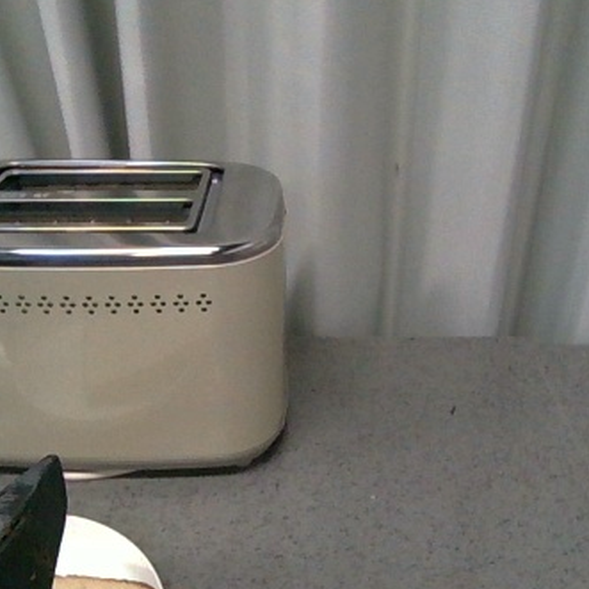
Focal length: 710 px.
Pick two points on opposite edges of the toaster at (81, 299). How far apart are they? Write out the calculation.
Physical size ≈ 22.0 cm
Opposite edges: (81, 161), (81, 468)
Size in the image = 468 - 161 = 307 px
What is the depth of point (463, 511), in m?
0.467
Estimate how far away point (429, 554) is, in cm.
43.6
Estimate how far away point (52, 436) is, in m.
0.470
